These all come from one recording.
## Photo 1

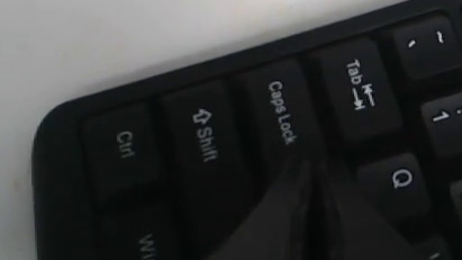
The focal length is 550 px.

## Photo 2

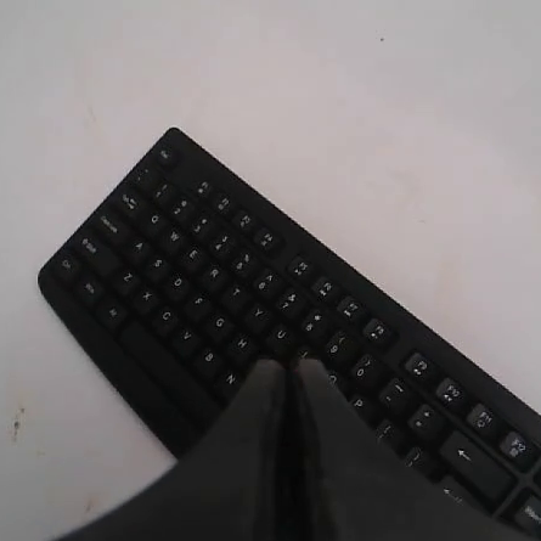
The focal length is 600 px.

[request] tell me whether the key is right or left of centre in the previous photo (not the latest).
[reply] left
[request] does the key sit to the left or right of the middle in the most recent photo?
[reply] right
